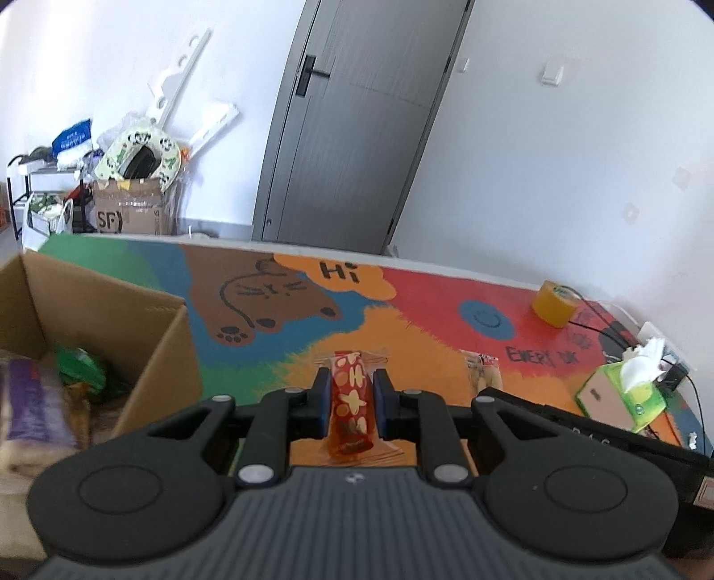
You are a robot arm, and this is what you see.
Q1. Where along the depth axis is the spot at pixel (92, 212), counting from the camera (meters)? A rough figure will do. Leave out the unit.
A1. 1.35

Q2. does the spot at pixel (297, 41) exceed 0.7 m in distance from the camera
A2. yes

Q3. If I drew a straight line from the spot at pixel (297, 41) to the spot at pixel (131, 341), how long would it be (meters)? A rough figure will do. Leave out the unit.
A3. 1.70

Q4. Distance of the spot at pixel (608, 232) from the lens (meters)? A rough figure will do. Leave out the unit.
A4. 0.72

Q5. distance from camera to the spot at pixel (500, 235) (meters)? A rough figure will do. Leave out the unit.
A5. 1.17

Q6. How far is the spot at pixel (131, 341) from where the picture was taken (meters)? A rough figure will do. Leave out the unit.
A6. 0.17

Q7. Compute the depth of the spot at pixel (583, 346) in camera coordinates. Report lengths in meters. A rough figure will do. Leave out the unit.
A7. 0.47

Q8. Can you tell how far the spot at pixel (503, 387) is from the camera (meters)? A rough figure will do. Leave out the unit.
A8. 0.34

